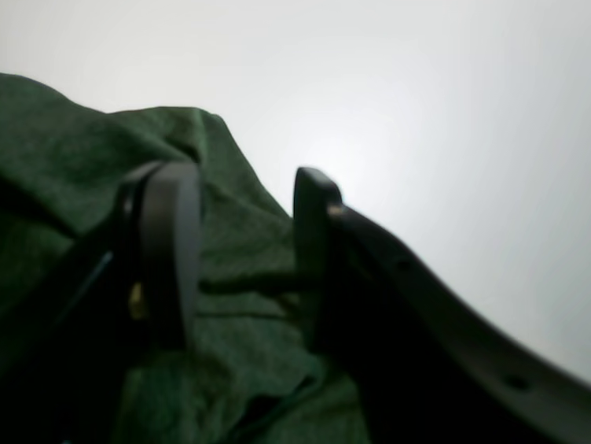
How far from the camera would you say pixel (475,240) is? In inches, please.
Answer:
9.3 in
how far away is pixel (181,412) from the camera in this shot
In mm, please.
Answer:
147 mm
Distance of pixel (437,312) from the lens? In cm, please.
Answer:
7.0 cm
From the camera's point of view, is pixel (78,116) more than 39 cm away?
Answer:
No
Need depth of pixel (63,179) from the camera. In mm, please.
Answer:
144 mm
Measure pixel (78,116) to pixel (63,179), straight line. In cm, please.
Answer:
2.8 cm
